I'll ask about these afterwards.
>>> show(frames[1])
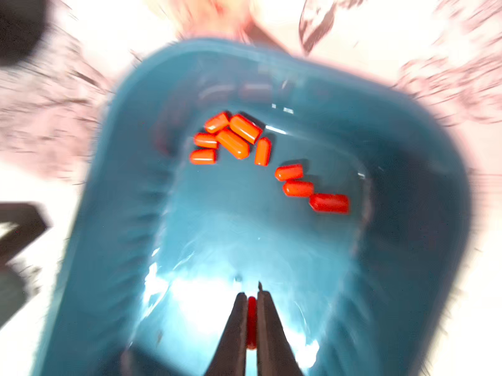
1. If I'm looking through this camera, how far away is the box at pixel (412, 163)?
99 millimeters
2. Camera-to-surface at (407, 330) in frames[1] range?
91 millimeters
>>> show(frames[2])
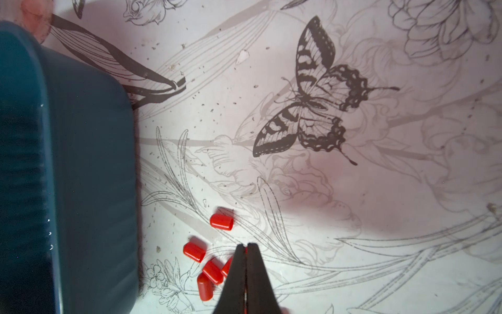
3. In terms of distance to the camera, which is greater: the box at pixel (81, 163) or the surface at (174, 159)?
the surface at (174, 159)
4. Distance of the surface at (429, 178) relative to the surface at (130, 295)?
241 millimeters
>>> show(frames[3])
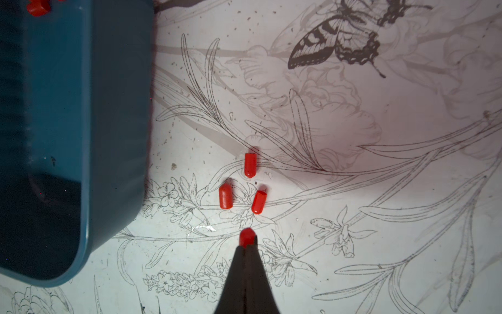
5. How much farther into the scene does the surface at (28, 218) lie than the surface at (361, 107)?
38 millimeters
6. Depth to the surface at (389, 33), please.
126 millimeters
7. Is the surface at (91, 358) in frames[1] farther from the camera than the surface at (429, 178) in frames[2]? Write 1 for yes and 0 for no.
1
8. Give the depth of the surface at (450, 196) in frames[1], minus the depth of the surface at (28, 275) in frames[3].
-42 millimeters
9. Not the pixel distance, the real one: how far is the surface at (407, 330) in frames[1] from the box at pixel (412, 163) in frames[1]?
69 millimeters
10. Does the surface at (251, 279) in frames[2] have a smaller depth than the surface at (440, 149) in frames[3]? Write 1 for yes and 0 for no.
1
